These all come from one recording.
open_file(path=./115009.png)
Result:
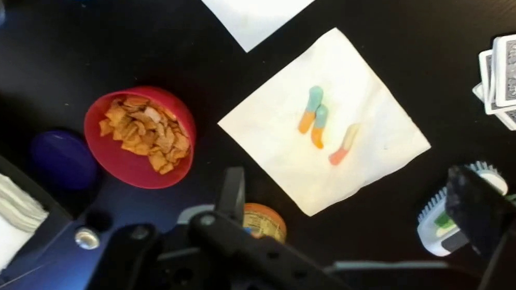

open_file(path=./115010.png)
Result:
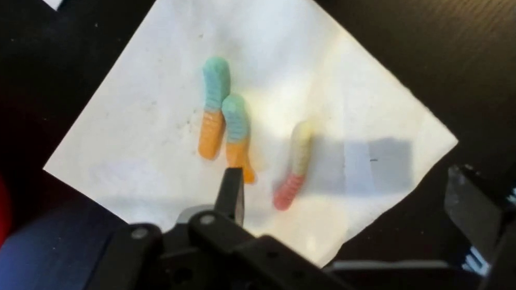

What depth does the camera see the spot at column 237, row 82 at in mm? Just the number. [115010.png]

197

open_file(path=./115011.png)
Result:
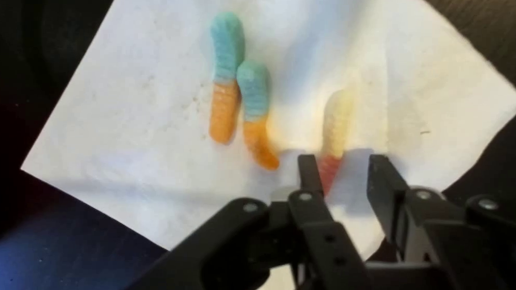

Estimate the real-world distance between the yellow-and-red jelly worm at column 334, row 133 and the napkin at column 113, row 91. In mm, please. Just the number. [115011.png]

100

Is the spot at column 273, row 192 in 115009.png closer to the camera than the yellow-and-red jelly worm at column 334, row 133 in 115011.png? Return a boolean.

false

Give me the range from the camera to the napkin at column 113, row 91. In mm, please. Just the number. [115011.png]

170

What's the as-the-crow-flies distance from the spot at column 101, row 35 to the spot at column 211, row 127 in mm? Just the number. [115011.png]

59

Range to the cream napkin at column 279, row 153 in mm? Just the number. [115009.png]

437

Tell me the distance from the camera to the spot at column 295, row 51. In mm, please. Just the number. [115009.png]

371

